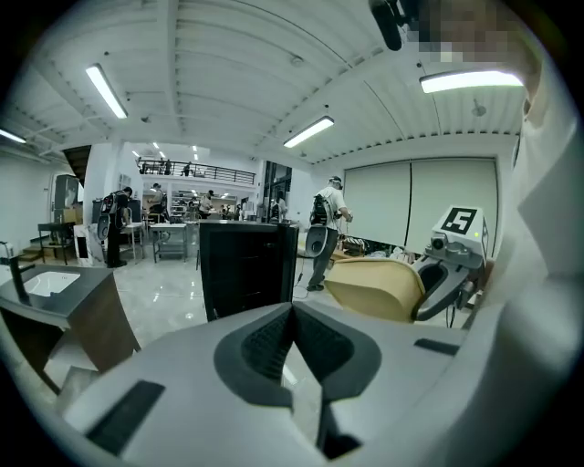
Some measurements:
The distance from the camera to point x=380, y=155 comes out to 8.3 feet.
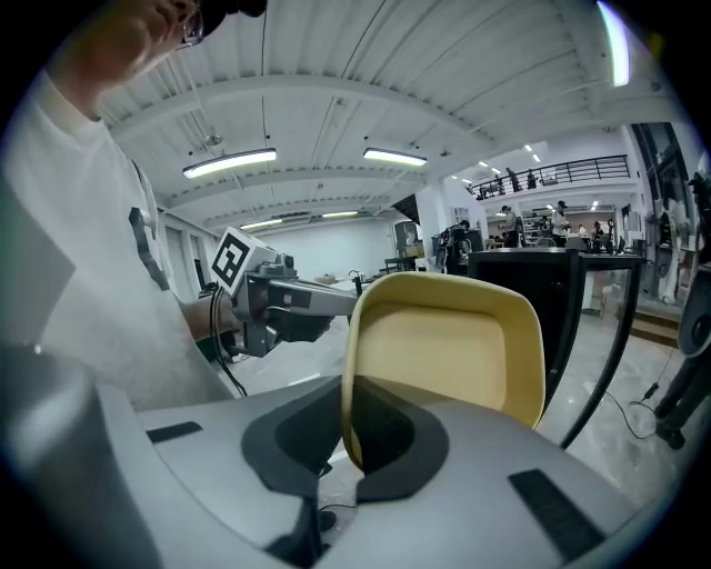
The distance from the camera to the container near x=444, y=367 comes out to 0.4 feet.
